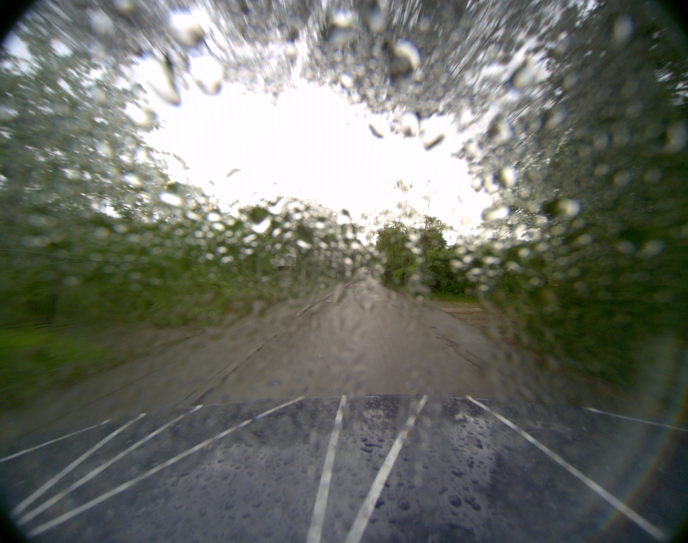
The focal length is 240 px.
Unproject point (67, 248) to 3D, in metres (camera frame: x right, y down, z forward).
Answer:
(-7.98, -0.75, 6.94)

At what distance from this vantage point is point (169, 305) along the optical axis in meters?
6.15

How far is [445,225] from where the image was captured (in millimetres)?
22022

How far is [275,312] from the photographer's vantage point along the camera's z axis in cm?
916

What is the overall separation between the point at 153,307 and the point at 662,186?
9.77m

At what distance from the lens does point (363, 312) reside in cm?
971

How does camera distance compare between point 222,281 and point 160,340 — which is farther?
point 222,281

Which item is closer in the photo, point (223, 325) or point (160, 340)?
point (160, 340)

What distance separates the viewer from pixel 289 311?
30.6 ft

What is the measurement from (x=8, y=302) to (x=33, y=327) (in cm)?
136

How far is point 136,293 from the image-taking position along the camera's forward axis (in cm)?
659

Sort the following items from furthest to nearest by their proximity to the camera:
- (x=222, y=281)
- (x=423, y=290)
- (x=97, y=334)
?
1. (x=423, y=290)
2. (x=222, y=281)
3. (x=97, y=334)

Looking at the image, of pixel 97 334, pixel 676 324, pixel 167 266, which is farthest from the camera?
pixel 167 266

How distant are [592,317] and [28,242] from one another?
12.9 metres

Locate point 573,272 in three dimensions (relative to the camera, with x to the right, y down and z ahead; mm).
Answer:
(3563, -33, 3772)

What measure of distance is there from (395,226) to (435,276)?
7734mm

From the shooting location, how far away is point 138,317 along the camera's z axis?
245 inches

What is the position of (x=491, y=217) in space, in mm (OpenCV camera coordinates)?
(8985, -3506, 14795)

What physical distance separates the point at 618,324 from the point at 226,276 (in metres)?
11.7

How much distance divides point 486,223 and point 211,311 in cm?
1569

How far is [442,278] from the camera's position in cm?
1374

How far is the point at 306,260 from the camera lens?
840 inches

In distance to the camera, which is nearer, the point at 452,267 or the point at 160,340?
the point at 160,340
